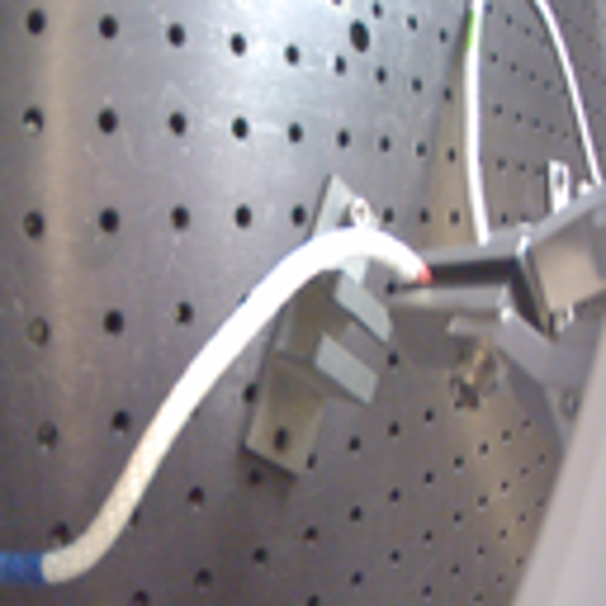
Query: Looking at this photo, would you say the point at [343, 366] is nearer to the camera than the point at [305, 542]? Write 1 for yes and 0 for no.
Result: 1
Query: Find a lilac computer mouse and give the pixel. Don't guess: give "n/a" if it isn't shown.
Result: n/a
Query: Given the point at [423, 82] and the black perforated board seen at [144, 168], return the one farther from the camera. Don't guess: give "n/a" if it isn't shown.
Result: The point at [423, 82]
